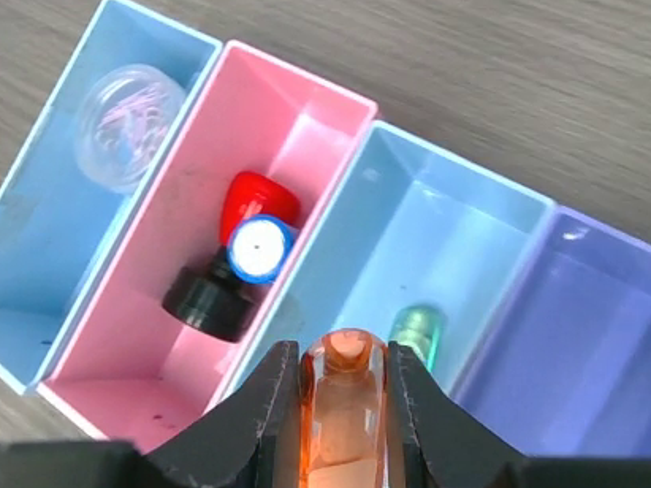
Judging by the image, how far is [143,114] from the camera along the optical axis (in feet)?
0.98

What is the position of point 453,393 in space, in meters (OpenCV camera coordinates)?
(0.043, 0.051, 0.205)

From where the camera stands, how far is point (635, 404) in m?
0.24

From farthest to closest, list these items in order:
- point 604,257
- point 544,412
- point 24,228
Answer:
point 24,228, point 544,412, point 604,257

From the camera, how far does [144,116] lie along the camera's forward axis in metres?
0.30

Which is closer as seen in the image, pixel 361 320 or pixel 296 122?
pixel 361 320

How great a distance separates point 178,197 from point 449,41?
0.493 ft

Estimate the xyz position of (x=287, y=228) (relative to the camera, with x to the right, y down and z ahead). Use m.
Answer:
(-0.014, -0.005, 0.241)

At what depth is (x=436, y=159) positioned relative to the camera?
22.8 centimetres

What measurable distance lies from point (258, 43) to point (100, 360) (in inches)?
7.24

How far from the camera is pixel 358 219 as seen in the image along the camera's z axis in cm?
25.8

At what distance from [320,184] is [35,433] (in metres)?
0.21

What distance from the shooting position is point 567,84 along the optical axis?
28.2 centimetres

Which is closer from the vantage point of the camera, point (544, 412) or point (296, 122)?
point (544, 412)

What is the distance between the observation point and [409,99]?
30.7cm

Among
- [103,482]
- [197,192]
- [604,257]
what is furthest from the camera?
[197,192]

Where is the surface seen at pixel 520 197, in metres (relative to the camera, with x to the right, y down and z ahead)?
(0.068, -0.016, 0.214)

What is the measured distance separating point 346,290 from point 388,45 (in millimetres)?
127

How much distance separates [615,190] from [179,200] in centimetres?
19.0

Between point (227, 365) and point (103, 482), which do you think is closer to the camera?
point (103, 482)

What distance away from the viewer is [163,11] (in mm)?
369

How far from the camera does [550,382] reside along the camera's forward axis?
0.839 feet

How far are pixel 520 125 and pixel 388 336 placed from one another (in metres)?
0.12
